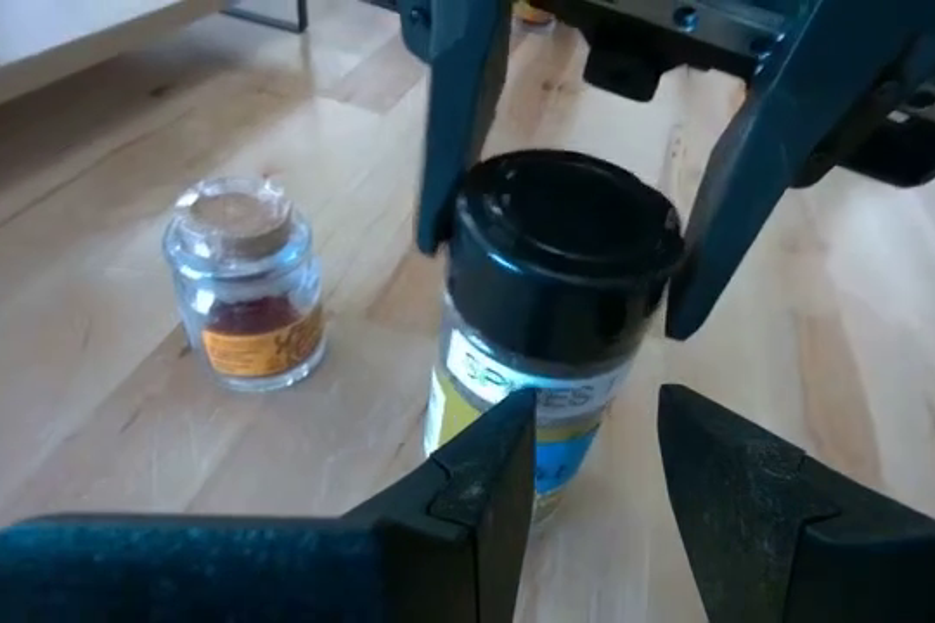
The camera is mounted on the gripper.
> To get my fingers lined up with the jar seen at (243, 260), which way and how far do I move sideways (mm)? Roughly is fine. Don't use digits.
Ninety-one millimetres to the left
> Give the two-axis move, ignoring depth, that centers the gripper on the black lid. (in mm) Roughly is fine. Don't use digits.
Six millimetres to the left; thirty-three millimetres up
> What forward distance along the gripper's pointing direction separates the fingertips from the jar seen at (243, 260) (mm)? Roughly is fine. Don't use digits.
Fifty millimetres
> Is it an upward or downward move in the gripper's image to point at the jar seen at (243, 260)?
Up
